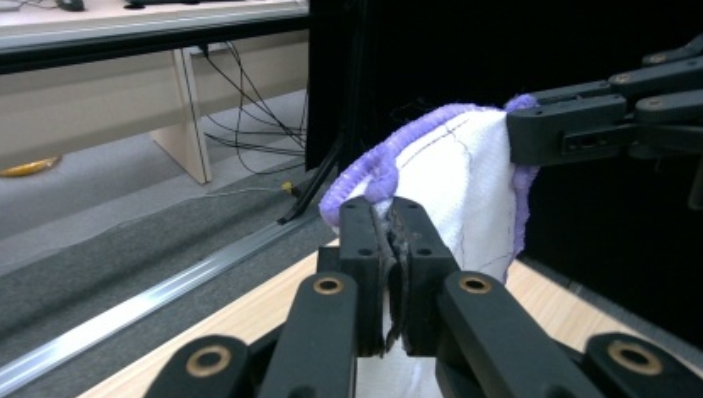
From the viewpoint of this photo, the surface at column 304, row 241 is 1458 mm away.
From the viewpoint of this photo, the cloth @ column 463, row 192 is 140 mm away.
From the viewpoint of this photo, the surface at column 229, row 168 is 1797 mm away.
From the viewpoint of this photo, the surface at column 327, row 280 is 69 mm away.
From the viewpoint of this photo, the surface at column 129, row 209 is 1508 mm away.
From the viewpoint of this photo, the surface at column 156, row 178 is 1689 mm away.
